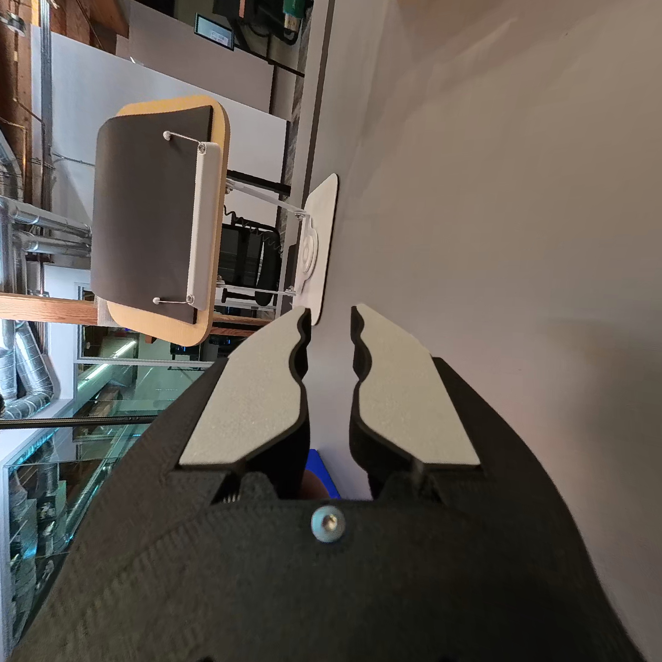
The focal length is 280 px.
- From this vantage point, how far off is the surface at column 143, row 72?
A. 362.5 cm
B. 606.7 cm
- A
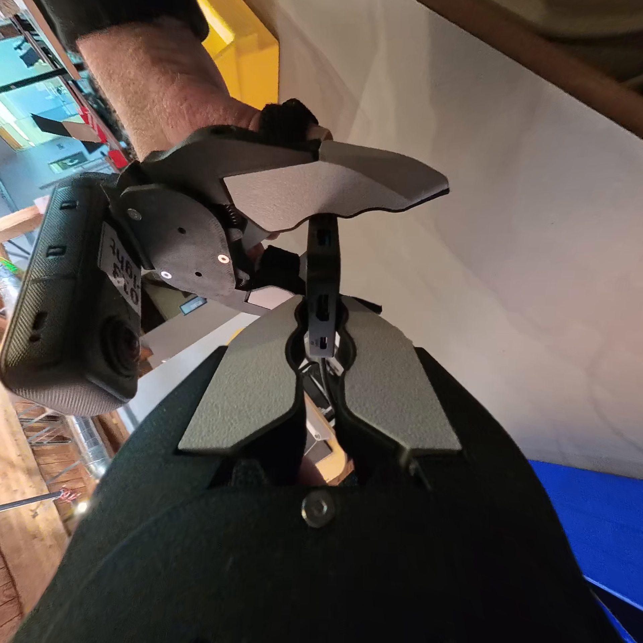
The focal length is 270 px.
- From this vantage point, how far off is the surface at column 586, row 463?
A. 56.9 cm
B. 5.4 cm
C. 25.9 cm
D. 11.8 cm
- C
